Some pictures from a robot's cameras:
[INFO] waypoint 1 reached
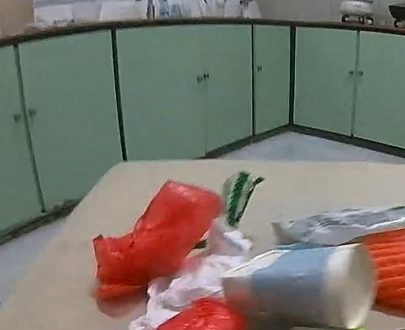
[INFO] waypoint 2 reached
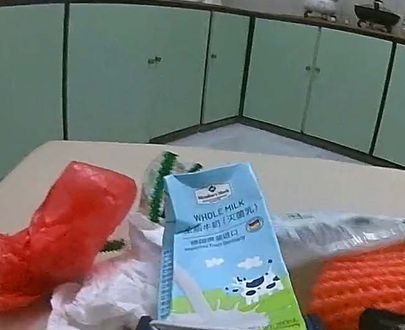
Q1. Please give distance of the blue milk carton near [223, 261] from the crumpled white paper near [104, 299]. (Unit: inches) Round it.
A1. I'd say 3 inches.

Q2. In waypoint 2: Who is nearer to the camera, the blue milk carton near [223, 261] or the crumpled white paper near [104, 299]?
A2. Going with the blue milk carton.

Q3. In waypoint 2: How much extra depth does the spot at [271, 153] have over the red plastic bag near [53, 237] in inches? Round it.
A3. The gap is 73 inches.

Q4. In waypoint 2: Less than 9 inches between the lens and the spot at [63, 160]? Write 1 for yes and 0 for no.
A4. 0

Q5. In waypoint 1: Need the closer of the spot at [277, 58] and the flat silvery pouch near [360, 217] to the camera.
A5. The flat silvery pouch near [360, 217], it seems.

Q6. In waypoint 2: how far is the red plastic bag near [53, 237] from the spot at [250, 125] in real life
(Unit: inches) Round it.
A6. It's about 94 inches.

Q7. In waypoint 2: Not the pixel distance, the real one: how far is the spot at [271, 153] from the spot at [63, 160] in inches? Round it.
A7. It's about 67 inches.

